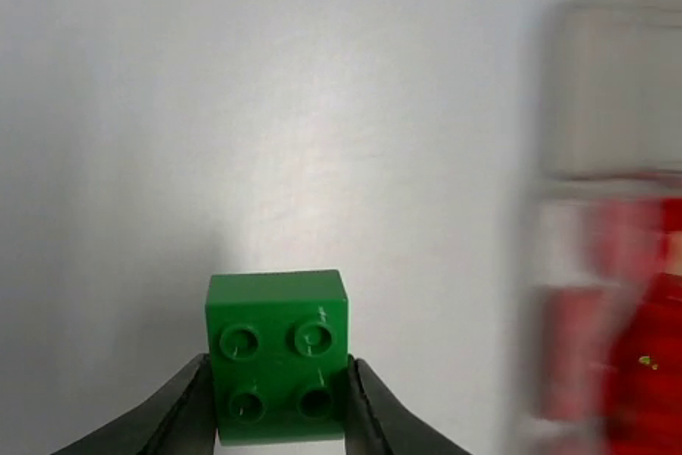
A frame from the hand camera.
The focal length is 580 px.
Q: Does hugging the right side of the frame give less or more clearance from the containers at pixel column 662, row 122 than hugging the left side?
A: less
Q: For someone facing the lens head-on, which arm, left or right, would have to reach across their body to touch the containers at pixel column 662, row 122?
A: right
